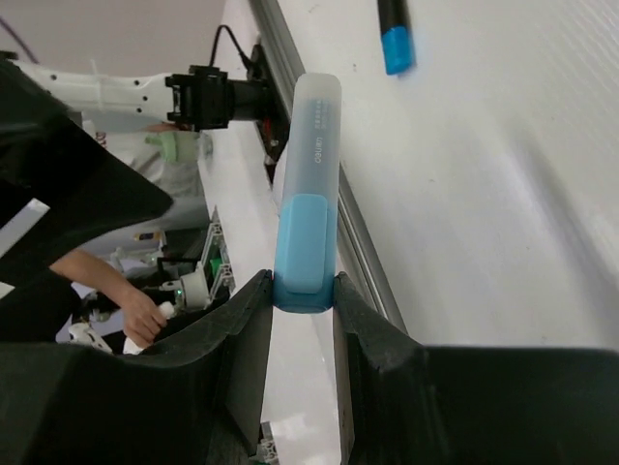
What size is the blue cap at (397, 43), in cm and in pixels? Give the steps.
True size ≈ 3.7 cm
Endpoints: (395, 27), (402, 71)
Apparent size = √((402 − 395)² + (71 − 27)²) = 45 px
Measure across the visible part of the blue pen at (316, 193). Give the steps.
True size ≈ 2.2 cm
Endpoints: (283, 191), (336, 195)
Apparent size = √((336 − 283)² + (195 − 191)²) = 53 px
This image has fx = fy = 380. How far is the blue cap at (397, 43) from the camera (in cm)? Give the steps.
Distance = focal length × true size ÷ apparent size = 380 × 3.7 ÷ 45 = 31.2 cm
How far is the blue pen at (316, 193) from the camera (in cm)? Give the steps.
Distance = focal length × true size ÷ apparent size = 380 × 2.2 ÷ 53 = 15.8 cm
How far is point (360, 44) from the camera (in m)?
0.394
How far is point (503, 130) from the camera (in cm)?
26.1
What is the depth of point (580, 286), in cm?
22.6
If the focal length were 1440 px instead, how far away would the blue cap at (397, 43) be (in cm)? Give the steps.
Distance = focal length × true size ÷ apparent size = 1440 × 3.7 ÷ 45 = 118.4 cm
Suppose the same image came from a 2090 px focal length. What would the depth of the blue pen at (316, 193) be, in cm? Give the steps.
Distance = focal length × true size ÷ apparent size = 2090 × 2.2 ÷ 53 = 86.8 cm
